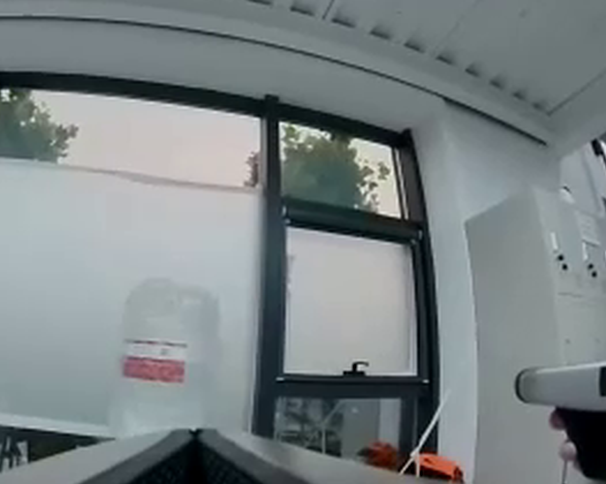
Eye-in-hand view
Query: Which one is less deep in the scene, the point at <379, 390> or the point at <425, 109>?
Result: the point at <379, 390>
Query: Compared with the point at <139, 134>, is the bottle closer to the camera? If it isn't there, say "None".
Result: Yes.
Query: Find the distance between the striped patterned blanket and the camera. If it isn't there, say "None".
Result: None
